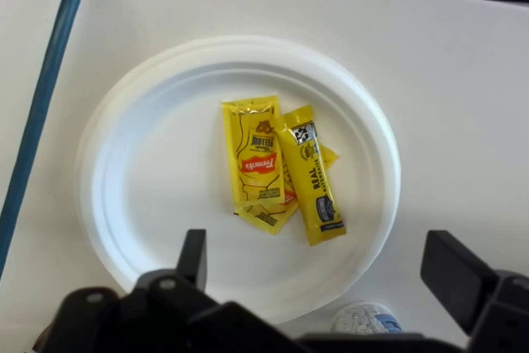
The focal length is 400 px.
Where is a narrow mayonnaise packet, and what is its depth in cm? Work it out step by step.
Position in the image: (315, 188)
Endpoints: (292, 180), (326, 171)
Apparent size = √((326 - 292)² + (180 - 171)²) = 35 px
Real size ≈ 2.5 cm
Distance = focal length × real size / apparent size = 400 × 2.5 / 35 = 28.6 cm
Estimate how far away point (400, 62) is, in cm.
25.8
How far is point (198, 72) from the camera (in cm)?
25.4
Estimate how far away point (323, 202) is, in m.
0.290
